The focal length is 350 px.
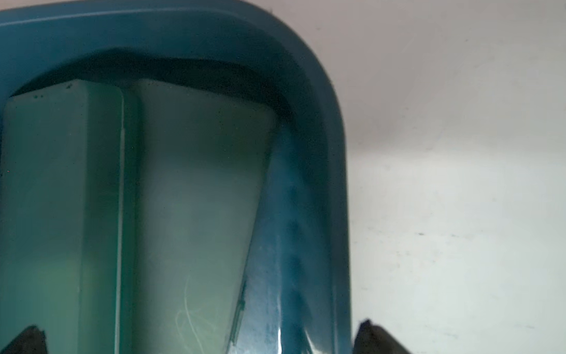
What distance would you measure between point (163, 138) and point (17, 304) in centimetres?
8.9

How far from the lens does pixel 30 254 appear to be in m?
0.125

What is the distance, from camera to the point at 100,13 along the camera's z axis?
107 mm

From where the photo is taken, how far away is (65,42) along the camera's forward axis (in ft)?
0.399

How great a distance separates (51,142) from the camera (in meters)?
0.120

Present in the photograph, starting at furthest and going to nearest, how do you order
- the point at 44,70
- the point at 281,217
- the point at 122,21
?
the point at 281,217, the point at 44,70, the point at 122,21

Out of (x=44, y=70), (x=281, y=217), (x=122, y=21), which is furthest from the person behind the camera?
(x=281, y=217)

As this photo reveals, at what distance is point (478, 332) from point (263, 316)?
0.101 m

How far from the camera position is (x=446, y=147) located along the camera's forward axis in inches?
7.45

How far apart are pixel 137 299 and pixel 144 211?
0.123ft

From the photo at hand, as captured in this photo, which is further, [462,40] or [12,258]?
[462,40]

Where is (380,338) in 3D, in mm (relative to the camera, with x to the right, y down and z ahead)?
(21, 34, 92)

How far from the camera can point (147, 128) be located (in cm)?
14.2

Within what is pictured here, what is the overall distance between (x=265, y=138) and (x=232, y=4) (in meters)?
0.054

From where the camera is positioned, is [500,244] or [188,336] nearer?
[188,336]

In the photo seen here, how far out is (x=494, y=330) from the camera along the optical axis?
200 millimetres

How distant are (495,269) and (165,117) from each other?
16.8 cm

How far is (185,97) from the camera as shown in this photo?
0.468 feet

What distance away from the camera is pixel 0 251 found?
0.129m

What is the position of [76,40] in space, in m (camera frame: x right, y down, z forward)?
(-0.083, -0.051, 0.122)

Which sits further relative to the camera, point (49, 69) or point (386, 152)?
point (386, 152)

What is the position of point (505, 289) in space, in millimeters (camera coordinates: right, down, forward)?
(99, 48, 198)

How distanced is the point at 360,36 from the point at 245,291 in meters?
0.131
